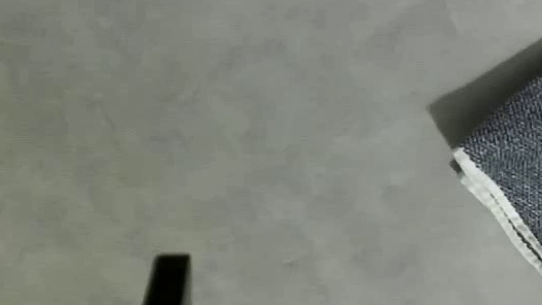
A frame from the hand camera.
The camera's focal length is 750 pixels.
please estimate depth for the spot at pixel (50,73) 675 mm.
What's the length of the vector from the mottled grey table at pixel (219,80) to the spot at pixel (364,225)? 177 mm.
What's the range from the camera to the mottled grey table at pixel (219,80)? 641 mm.
Going by depth from the camera, is the spot at pixel (250,293) the nearer one relative to the spot at pixel (410,13)? No.
What is the depth value of the spot at pixel (324,279)? 685 mm.
Distance of the spot at pixel (59,77) from the lens? 674 mm.
